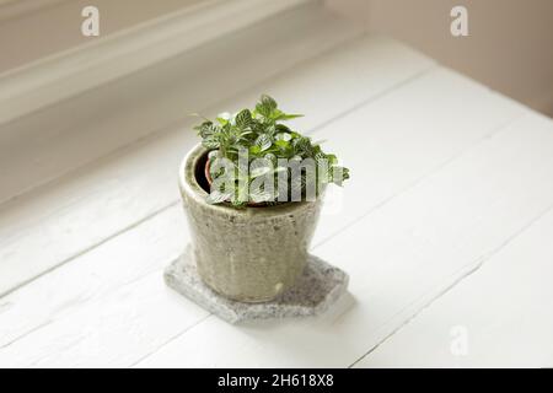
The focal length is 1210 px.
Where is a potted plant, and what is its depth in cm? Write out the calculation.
Position in the image: (253, 202)
Edge pixels: (243, 300), (263, 96)
Size in pixels = sqrt((263 - 243)^2 + (300 - 96)^2) = 205 px
Actual size: about 15.2 cm
Depth = focal length * actual size / size in pixels = 1210 * 15.2 / 205 = 89.7 cm
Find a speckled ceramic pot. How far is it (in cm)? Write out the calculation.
Position in the image: (245, 240)
Edge pixels: (180, 186), (298, 276)
Size in pixels = sqrt((298 - 180)^2 + (276 - 186)^2) = 148 px
Actual size: about 11.3 cm
Depth = focal length * actual size / size in pixels = 1210 * 11.3 / 148 = 92.4 cm
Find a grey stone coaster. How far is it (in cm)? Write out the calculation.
Position in the image: (283, 306)
Edge pixels: (167, 284), (342, 294)
Size in pixels = sqrt((342 - 167)^2 + (294 - 284)^2) = 175 px
Actual size: about 14.1 cm
Depth = focal length * actual size / size in pixels = 1210 * 14.1 / 175 = 97.5 cm
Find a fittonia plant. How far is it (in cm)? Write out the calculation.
Position in the image: (264, 159)
Edge pixels: (202, 143), (347, 178)
Size in pixels = sqrt((347 - 202)^2 + (178 - 143)^2) = 149 px
Actual size: about 11.0 cm
Depth = focal length * actual size / size in pixels = 1210 * 11.0 / 149 = 89.3 cm
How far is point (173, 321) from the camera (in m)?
0.96
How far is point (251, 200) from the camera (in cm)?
88.2
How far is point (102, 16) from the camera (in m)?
1.15
